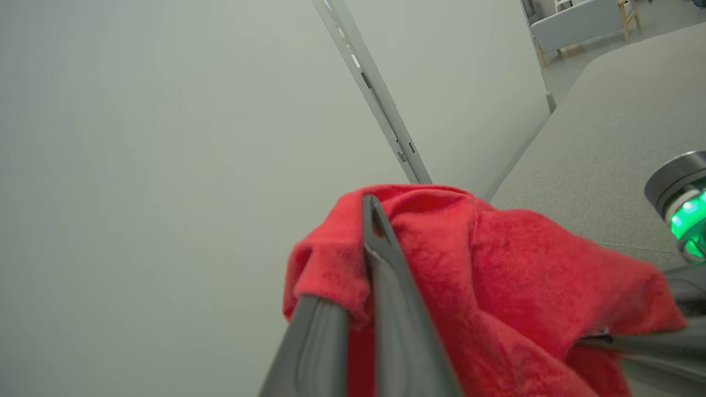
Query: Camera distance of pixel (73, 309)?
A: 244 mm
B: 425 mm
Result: B
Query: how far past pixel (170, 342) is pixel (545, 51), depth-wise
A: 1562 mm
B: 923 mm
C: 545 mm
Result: A
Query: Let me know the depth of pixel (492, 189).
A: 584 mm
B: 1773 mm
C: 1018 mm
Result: C
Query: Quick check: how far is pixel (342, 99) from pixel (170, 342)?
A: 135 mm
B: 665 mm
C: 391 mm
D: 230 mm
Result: B
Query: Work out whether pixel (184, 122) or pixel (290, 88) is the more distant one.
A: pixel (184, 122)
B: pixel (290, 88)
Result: B
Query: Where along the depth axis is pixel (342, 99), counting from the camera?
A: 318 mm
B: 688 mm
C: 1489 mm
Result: B
